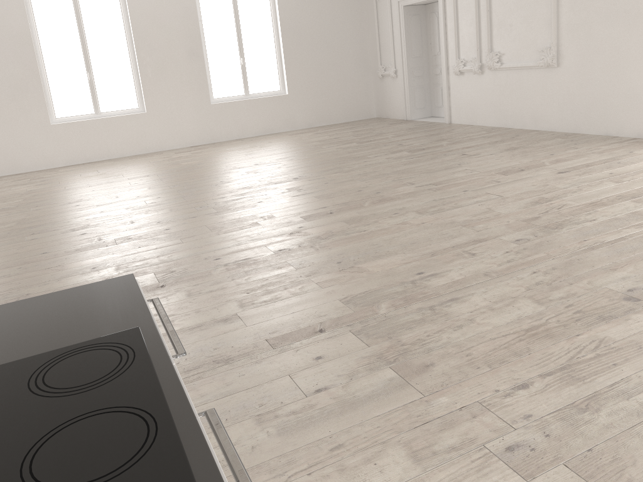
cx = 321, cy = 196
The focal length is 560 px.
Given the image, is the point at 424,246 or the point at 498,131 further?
the point at 498,131

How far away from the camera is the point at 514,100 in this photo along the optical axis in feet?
30.8

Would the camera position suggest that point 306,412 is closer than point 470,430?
No

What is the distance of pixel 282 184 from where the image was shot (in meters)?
6.96

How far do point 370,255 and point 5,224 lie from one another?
4.61 meters

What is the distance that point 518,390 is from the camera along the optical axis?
7.69 ft

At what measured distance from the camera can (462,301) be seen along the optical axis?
10.6 ft

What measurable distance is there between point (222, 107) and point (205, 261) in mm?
8025

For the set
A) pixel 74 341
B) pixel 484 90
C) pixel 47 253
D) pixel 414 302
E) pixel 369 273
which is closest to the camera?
pixel 74 341

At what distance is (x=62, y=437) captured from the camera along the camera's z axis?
2.89 feet

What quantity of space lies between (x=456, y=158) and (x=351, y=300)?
4.51 m

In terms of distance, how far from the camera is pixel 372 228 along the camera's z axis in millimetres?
4777

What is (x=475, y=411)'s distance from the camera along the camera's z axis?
2.24 m

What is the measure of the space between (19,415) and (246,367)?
1.87 meters

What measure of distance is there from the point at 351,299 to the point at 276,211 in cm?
241

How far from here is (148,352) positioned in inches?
44.4

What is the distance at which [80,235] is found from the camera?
5.57 metres

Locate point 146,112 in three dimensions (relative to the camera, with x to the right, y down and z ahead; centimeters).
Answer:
(-356, -171, 1130)

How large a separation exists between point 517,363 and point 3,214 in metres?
6.58

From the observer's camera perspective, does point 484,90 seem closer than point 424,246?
No

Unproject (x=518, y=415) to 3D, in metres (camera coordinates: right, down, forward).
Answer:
(0.78, 0.86, 2.19)

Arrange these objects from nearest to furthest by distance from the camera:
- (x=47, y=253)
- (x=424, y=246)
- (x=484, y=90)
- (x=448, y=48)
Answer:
(x=424, y=246) → (x=47, y=253) → (x=484, y=90) → (x=448, y=48)

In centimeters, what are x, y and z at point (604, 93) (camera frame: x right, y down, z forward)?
(400, -145, 784)
